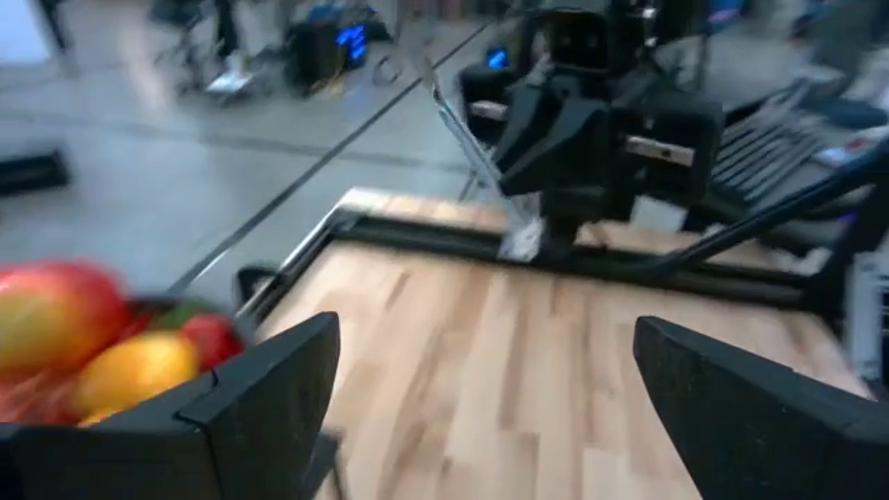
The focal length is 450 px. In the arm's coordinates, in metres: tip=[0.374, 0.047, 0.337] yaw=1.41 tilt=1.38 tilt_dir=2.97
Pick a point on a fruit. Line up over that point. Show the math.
Fruit: at (77, 327)
Where the gripper would land: below the image
Error right in the image ≈ -0.178 m
Error up in the image ≈ 0.073 m
Image right, in the arm's axes = (cos(yaw), sin(yaw)) = (cos(1.41), sin(1.41)) = (0.160, 0.987)
Image up, in the arm's axes = (-sin(yaw), cos(yaw)) = (-0.987, 0.160)
Move = error right × image right + error up × image up = -0.178 × (0.160, 0.987) + 0.073 × (-0.987, 0.160) = (-0.101, -0.164) m
Target = tip + move = (0.374, 0.047) + (-0.101, -0.164) = (0.273, -0.117) m
Distance to move = √((-0.101)² + (-0.164)²) = 0.193 m
Lined up to begin with (within 0.02 m)? 0.193 ≥ 0.02, so no
